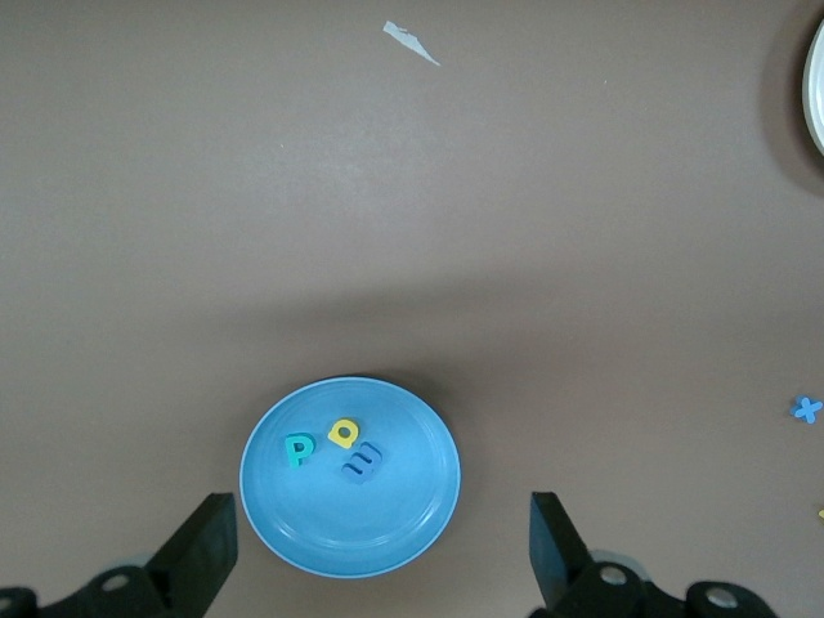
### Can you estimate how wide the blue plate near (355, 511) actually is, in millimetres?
197 mm.

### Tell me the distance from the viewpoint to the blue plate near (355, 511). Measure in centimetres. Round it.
47 cm.

